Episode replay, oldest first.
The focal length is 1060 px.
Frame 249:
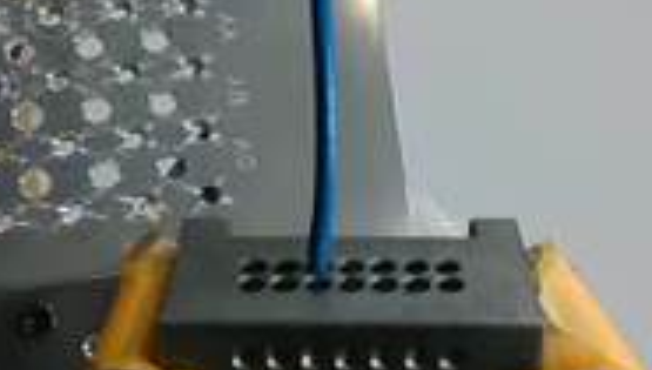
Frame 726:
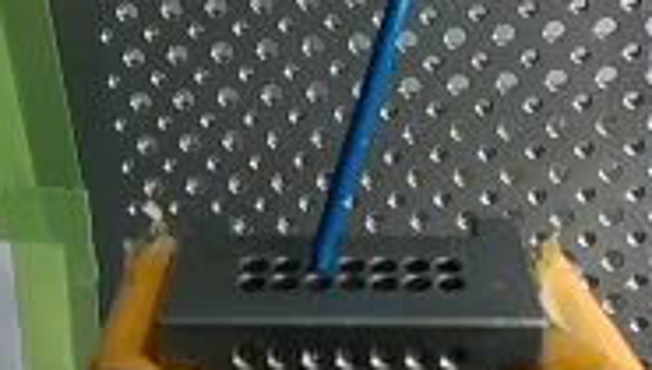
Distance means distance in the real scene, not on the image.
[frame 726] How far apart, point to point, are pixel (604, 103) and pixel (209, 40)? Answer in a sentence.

As the crow flies, pixel (604, 103) to pixel (209, 40) is 16.7 centimetres.

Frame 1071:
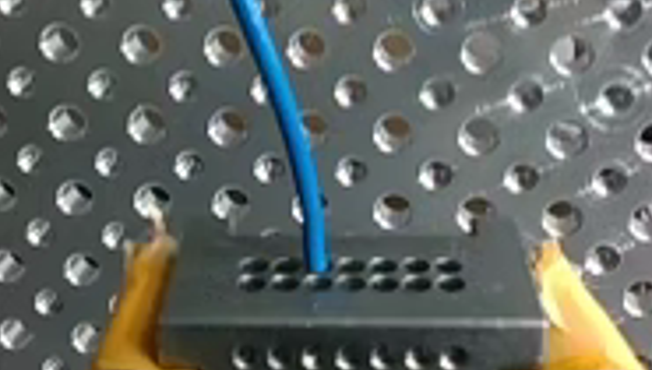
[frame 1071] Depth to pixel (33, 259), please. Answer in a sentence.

In camera coordinates, pixel (33, 259) has a depth of 27.7 centimetres.

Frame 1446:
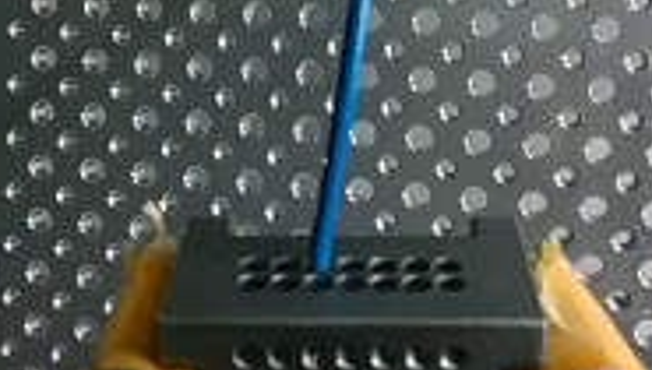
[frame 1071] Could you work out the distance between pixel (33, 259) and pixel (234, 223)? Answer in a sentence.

Measured in 3D, the distance from pixel (33, 259) to pixel (234, 223) is 5.5 centimetres.

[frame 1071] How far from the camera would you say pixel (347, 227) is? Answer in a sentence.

Looking through the camera, pixel (347, 227) is about 26.1 centimetres away.

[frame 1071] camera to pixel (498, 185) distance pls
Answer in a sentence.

The range from the camera to pixel (498, 185) is 25.1 centimetres.

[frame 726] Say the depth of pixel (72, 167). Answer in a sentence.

The distance from the camera to pixel (72, 167) comes out to 48.3 centimetres.

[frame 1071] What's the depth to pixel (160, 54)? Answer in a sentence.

From where the picture was taken, pixel (160, 54) is about 25.0 centimetres away.

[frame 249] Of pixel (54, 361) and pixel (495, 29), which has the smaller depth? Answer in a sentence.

Of pixel (54, 361) and pixel (495, 29), the lower depth value goes to pixel (54, 361).

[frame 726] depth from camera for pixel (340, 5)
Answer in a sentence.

Pixel (340, 5) appears at a camera distance of 43.7 centimetres.

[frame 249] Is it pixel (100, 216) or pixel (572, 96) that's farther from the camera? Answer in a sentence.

Of pixel (100, 216) and pixel (572, 96), the one farther from the camera is pixel (572, 96).

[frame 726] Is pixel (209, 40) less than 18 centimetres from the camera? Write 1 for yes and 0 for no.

0

